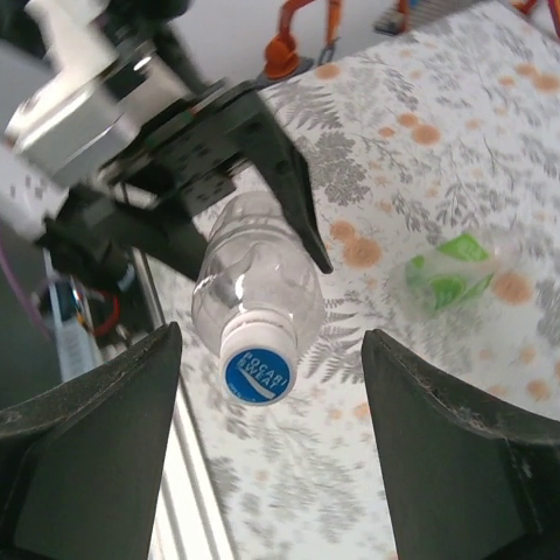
(1) Is the pointing axis of your fingers within 4 cm of the white cap at <259, 344>? Answer yes or no.
Solution: Yes
(2) Along the line the hand is pointing, how far ahead of the fingertips does the white cap at <259, 344> lie? (Unit: centimeters) Digits only.
Solution: 0.9
